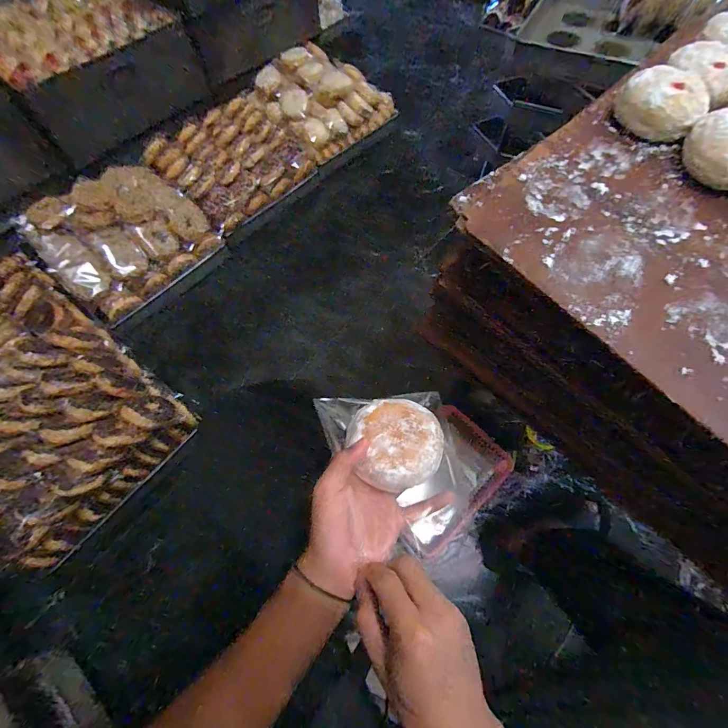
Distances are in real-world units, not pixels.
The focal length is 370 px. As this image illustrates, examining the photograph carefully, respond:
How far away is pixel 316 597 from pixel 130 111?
1503 mm

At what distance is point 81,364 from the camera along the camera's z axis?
2.738 feet

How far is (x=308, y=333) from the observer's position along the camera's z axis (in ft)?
4.22

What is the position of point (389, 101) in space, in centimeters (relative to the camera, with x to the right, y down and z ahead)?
(8.9, -93.4, 131.6)

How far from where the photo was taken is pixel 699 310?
0.34 meters

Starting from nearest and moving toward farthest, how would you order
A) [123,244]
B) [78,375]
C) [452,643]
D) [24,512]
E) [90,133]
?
[452,643]
[24,512]
[78,375]
[123,244]
[90,133]

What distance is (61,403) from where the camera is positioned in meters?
0.78

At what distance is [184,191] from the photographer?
1.11 m

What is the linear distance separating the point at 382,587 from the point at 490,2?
225.8 cm

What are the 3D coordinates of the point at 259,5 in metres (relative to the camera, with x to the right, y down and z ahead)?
(-0.314, -1.080, 1.114)

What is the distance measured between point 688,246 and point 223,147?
1236 mm

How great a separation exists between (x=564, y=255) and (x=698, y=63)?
0.981 ft

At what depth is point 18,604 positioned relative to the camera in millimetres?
695

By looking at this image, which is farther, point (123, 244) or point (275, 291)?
point (275, 291)

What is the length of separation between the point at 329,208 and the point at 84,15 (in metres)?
0.92

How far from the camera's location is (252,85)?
1236 millimetres

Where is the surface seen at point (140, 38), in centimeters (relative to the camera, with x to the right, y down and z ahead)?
(-65.9, -96.1, 109.5)

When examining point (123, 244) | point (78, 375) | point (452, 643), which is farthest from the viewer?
point (123, 244)

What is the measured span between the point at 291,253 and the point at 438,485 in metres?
0.89

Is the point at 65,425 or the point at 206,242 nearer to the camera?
the point at 65,425

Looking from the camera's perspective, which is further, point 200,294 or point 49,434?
point 200,294

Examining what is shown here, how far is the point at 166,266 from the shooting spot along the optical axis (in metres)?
1.04

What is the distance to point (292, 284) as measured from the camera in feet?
4.09
